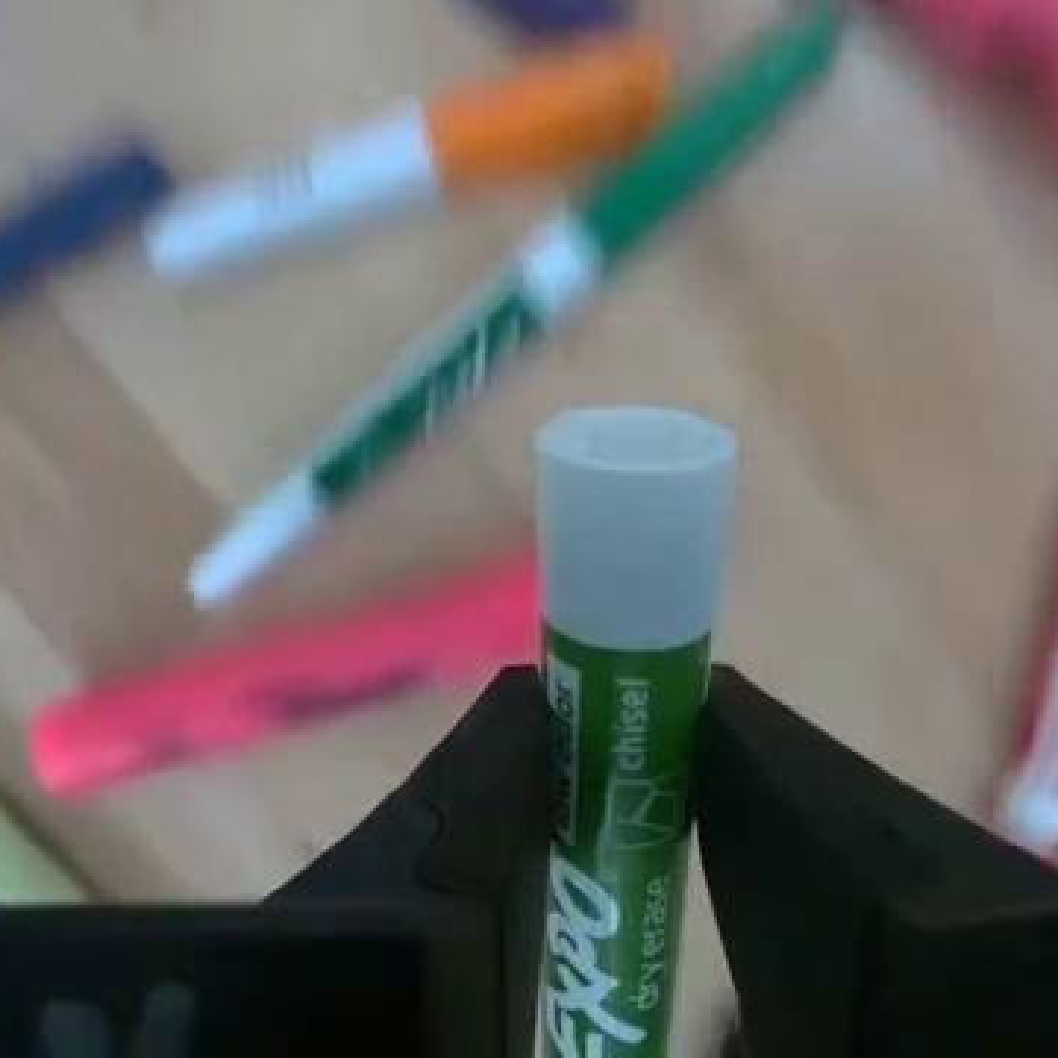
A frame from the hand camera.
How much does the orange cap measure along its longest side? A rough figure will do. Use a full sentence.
Along its longest axis, the orange cap measures 37 millimeters.
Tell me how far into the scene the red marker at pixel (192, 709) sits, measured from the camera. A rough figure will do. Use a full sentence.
Looking through the camera, the red marker at pixel (192, 709) is about 165 millimeters away.
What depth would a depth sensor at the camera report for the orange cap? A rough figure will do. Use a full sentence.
The camera is separated from the orange cap by 142 millimeters.
